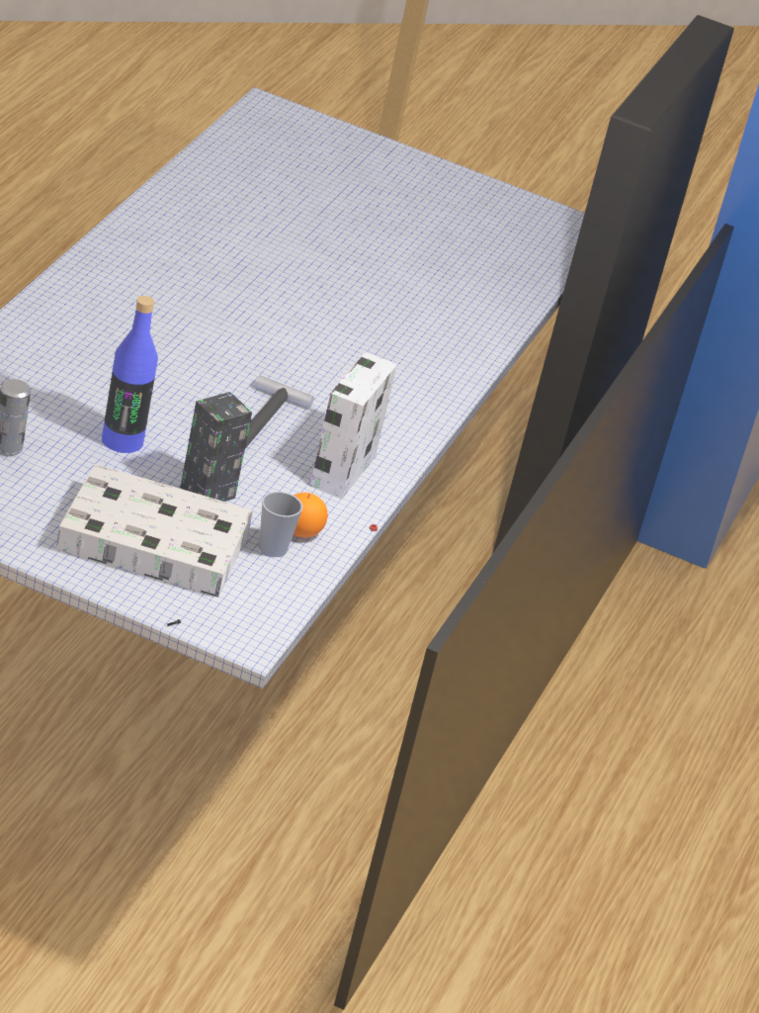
The range from the camera to the box at x=216, y=447 is 4.74 metres.
Comparing how far pixel x=709, y=679 and the can at x=13, y=415 are from the camera, the nearer is the can at x=13, y=415.
From the viewpoint, pixel x=75, y=613 is farther than the cup at x=278, y=522 by approximately 0.82 metres.
The distance from the camera to pixel x=284, y=534 is 4.70 metres.
